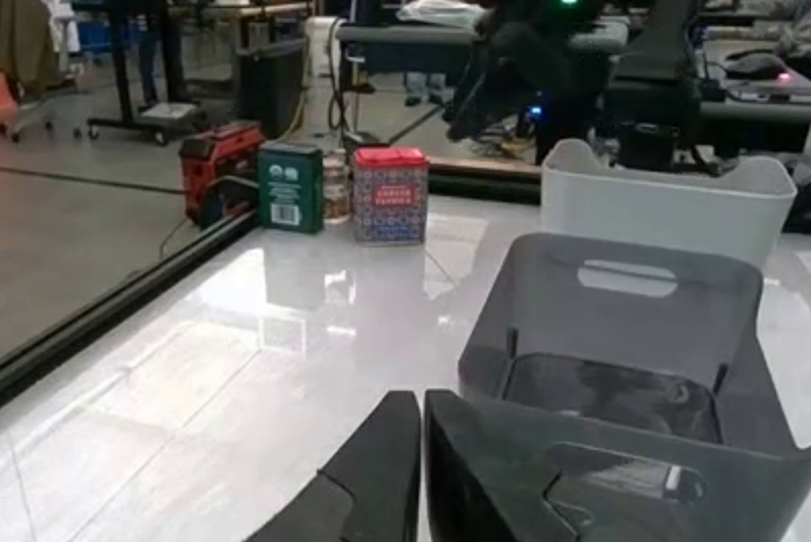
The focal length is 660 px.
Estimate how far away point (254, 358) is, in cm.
44.2
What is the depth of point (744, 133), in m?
1.007
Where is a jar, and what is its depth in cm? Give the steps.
Pixel: (336, 164)
Opposite edges: (337, 156), (337, 221)
Size in the image = 221 − 156 = 65 px
Actual size ≈ 6.4 cm
Distance = focal length × actual size / size in the image = 660 × 6.4 / 65 = 65.0 cm
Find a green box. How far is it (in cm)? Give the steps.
Pixel: (289, 170)
Opposite edges: (290, 146), (290, 230)
Size in the image = 230 − 146 = 84 px
Actual size ≈ 8.0 cm
Distance = focal length × actual size / size in the image = 660 × 8.0 / 84 = 62.9 cm
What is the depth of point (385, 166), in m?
0.594
